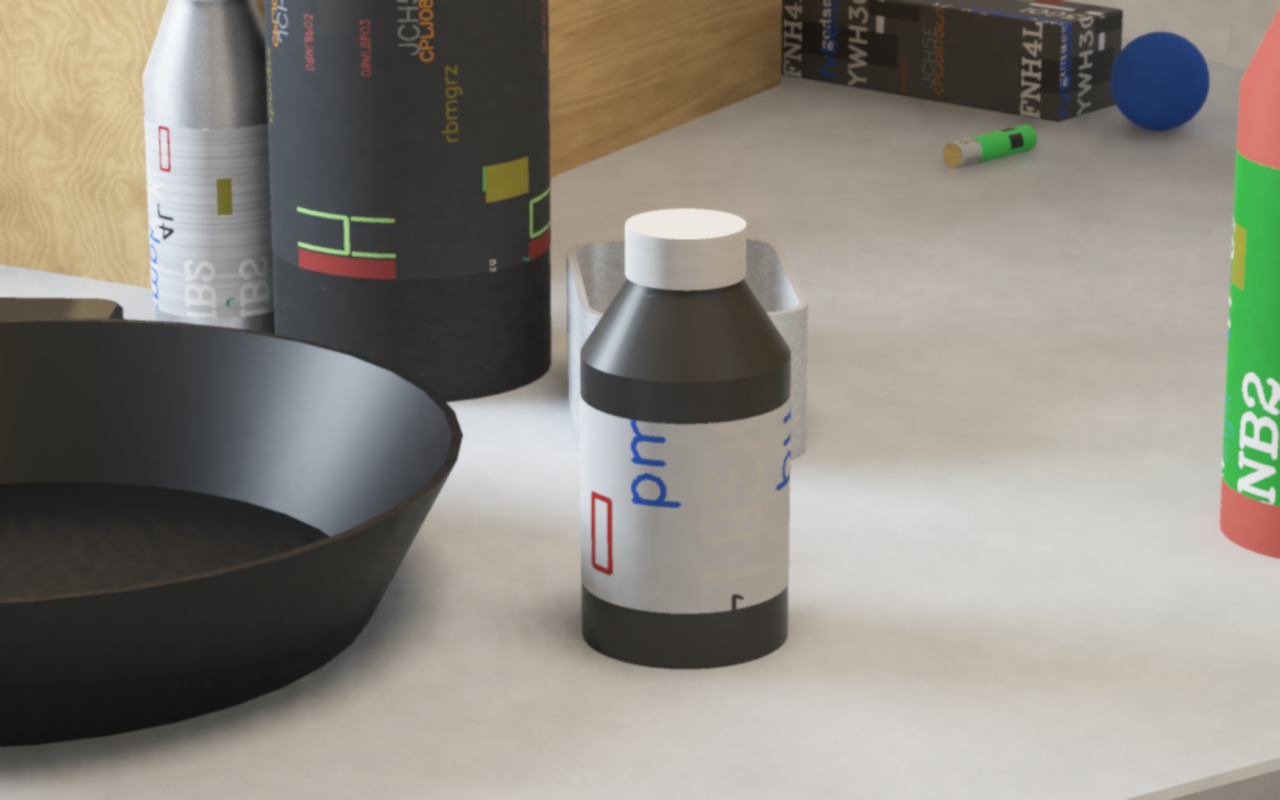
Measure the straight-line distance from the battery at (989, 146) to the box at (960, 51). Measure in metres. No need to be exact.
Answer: 0.1 meters
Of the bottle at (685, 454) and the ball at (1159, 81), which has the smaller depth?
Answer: the bottle
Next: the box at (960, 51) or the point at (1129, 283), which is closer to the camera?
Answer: the point at (1129, 283)
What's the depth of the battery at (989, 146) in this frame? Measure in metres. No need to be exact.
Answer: 1.4 meters
